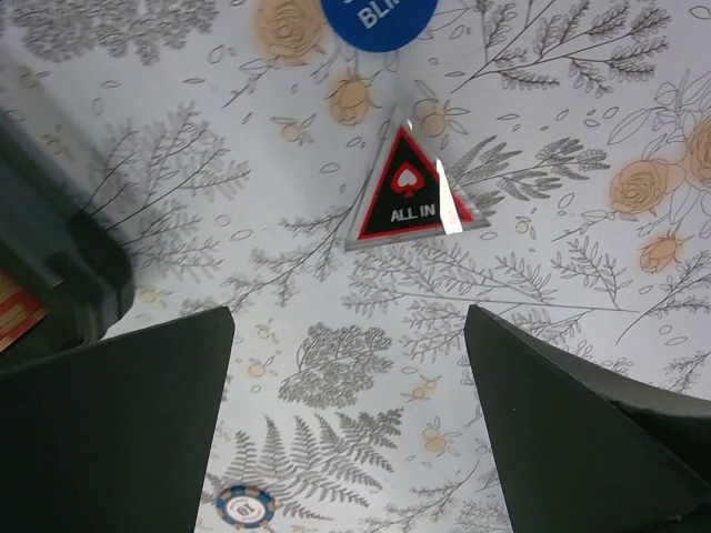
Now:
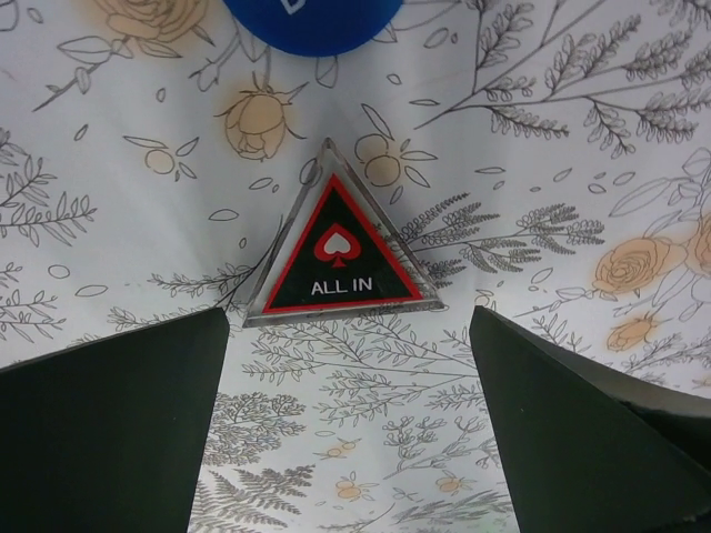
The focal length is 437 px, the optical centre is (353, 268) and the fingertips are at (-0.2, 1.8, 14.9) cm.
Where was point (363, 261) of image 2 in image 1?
[427, 190]
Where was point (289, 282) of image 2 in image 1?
[375, 212]
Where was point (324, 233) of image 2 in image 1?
[398, 170]
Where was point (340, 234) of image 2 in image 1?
[409, 170]
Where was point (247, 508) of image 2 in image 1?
[346, 461]
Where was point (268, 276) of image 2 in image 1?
[359, 210]
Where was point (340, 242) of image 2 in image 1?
[409, 176]
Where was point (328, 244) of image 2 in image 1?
[400, 179]
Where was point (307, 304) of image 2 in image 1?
[388, 230]
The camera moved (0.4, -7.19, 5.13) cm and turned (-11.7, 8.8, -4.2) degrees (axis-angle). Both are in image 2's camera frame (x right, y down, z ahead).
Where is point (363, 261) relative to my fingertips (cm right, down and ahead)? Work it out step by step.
In image 1: (427, 190)
Lens distortion: small
Without the rotation = (427, 190) rotated by (11.7, -8.8, 4.2) degrees = (370, 99)
Shift in y = 99 − 261 = -162 px
Pixels from centre = 99 − 268 = -169 px
Depth = (focal length × move down − pixels from centre × move ahead) / shift = (437 × (-7.19) − (-169) × 5.13) / (-162) = (-3142.03 − (-866.97)) / (-162) = -2275.06 / (-162) = 14.0 cm
Right of the camera = (x − centre x) × depth / focal length = (363 − 353) × 14.0 / 437 = 0.3 cm
Down from the camera = (y − centre y) × depth / focal length = (261 − 268) × 14.0 / 437 = -0.2 cm
From the fingertips = (right, down, depth) − fingertips = (0.3, -0.2, 14.0) − (-0.2, 1.8, 14.9) = (0.5, -2.0, -0.9) cm
Would closing now pinch that exact spot? no
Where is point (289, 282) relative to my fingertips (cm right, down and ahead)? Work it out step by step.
In image 1: (375, 212)
Lens distortion: small
Without the rotation = (375, 212) rotated by (11.7, -8.8, 4.2) degrees = (315, 116)
Shift in y = 116 − 282 = -166 px
Pixels from centre = 116 − 268 = -152 px
Depth = (focal length × move down − pixels from centre × move ahead) / shift = (437 × (-7.19) − (-152) × 5.13) / (-166) = (-3142.03 − (-779.76)) / (-166) = -2362.27 / (-166) = 14.2 cm
Right of the camera = (x − centre x) × depth / focal length = (289 − 353) × 14.2 / 437 = -2.1 cm
Down from the camera = (y − centre y) × depth / focal length = (282 − 268) × 14.2 / 437 = 0.5 cm
From the fingertips = (right, down, depth) − fingertips = (-2.1, 0.5, 14.2) − (-0.2, 1.8, 14.9) = (-1.9, -1.3, -0.7) cm
Would closing now pinch that exact spot? maybe
